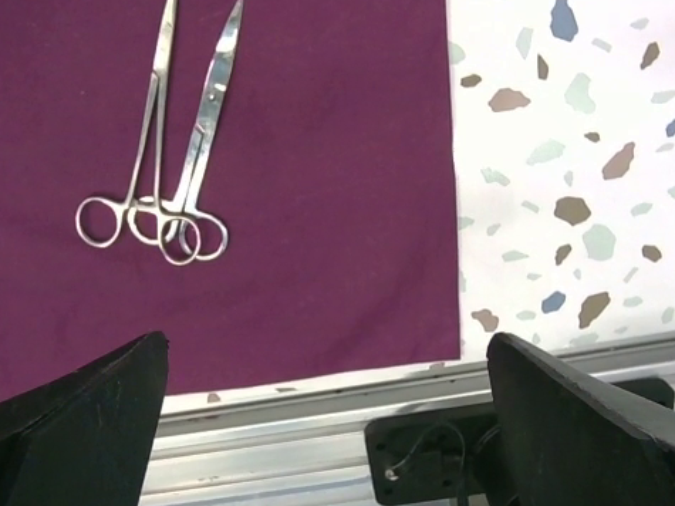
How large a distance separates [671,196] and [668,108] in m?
0.050

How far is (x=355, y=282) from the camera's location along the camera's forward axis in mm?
324

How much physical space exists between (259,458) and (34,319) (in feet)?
0.551

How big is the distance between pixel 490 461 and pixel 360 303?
5.01 inches

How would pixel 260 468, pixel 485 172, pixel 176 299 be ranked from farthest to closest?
pixel 260 468 → pixel 176 299 → pixel 485 172

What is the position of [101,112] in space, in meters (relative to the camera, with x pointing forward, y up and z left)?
(0.285, 0.071, 0.120)

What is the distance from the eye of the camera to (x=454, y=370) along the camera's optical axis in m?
0.354

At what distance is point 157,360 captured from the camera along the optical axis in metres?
0.139

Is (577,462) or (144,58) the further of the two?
(144,58)

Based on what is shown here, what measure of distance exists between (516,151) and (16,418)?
27.2cm

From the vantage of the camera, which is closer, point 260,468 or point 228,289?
point 228,289

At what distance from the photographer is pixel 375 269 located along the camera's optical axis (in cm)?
32.2

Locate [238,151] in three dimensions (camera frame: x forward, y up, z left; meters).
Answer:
(0.294, 0.053, 0.052)

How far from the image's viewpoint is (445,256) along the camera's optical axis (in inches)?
12.62

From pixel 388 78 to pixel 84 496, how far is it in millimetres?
239

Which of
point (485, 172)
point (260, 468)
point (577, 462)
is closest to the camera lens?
point (577, 462)

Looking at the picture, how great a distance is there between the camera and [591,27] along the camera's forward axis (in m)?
0.279

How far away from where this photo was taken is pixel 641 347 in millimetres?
350

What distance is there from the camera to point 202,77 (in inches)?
11.03

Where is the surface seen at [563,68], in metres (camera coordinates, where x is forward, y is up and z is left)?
(0.286, 0.093, -0.114)

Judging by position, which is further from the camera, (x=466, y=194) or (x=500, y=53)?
(x=466, y=194)

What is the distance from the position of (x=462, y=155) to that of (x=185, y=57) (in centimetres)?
15.0

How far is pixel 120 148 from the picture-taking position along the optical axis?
292mm
